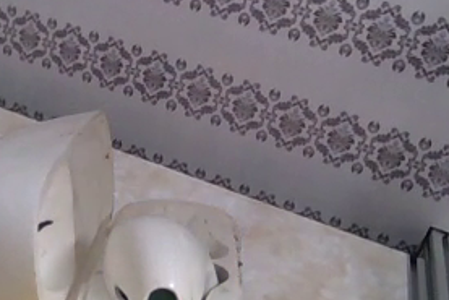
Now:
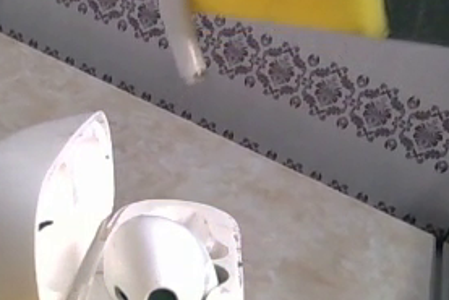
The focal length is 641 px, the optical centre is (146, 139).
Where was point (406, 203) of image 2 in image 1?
[377, 223]
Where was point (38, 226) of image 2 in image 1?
moved
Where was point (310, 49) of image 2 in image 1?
[270, 84]
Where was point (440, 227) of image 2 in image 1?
[412, 244]
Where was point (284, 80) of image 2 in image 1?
[248, 116]
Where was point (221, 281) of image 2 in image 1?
on the gripper
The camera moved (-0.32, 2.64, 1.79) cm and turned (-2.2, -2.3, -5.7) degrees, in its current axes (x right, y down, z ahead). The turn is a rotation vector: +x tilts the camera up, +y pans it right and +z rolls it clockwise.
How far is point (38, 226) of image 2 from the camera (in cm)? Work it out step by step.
Match in image 1: it moved, so can't triangulate
Depth by eye ≈ 6.9 cm
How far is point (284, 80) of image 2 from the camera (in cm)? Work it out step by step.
Match in image 1: (248, 116)
Lens distortion: small
With the camera's turn undone = (248, 116) rotated by (2.2, 2.3, 5.7) degrees = (278, 103)
Parallax in y = 103 - 80 = 23 px
Pixels from centre = 103 - 139 = -36 px
Depth = (focal length · move down - pixels from centre · move ahead) / parallax = (641 · 2.64 - (-36) · 1.79) / 23 = (1692.24 - (-64.44)) / 23 = 1756.68 / 23 = 76.4 cm
